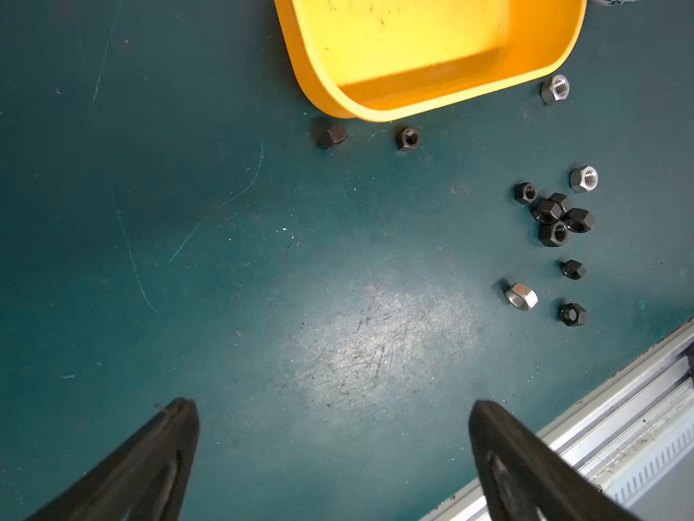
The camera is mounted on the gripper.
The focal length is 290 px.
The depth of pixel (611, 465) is 0.360 meters.
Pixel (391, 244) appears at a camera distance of 0.257 meters.
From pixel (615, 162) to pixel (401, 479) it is 0.395 meters.
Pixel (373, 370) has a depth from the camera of 0.257 meters.
